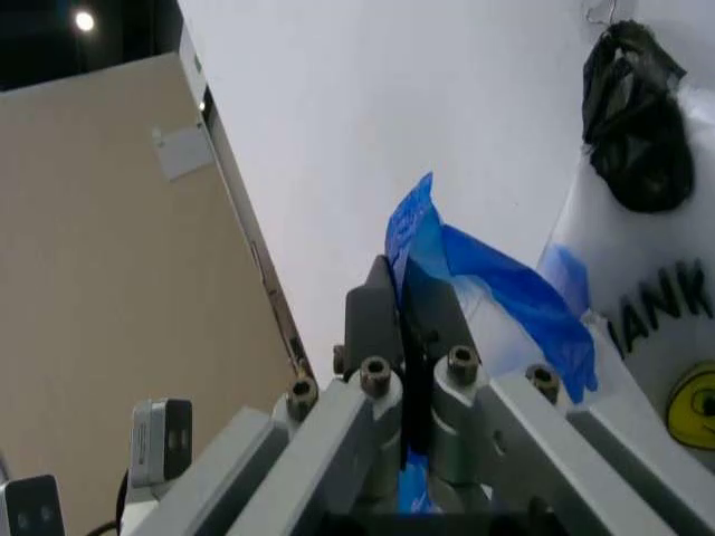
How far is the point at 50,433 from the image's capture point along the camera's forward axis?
1.74m

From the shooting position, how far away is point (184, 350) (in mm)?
2041

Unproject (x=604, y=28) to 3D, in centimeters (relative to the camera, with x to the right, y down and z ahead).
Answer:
(22.0, -16.0, 31.3)

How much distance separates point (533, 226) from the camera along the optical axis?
41.6 centimetres

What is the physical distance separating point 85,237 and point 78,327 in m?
0.35

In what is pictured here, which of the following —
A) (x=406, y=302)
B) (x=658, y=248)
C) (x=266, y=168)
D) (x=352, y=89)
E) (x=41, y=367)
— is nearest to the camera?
(x=406, y=302)

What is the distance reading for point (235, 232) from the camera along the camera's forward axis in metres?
2.24

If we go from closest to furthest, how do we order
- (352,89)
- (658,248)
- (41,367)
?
(658,248)
(352,89)
(41,367)

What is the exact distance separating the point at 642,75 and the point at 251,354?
2.17 metres

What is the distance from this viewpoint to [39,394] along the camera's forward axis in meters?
1.74

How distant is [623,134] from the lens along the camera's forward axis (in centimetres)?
28.8

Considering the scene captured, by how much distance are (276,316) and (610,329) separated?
2.11m

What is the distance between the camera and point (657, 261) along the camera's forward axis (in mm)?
307

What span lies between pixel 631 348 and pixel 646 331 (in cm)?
1.6

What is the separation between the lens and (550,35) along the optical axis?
0.35 meters

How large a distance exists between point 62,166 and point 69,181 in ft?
0.22

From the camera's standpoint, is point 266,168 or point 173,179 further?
point 173,179

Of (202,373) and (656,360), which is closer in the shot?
(656,360)

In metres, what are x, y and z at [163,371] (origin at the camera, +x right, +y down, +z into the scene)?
(-1.041, 0.409, 1.981)

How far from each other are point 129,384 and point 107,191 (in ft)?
2.60

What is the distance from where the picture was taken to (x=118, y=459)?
6.045 feet

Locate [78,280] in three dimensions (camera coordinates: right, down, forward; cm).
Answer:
(-141.5, 3.4, 185.2)

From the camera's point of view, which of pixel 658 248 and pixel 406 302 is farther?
pixel 658 248
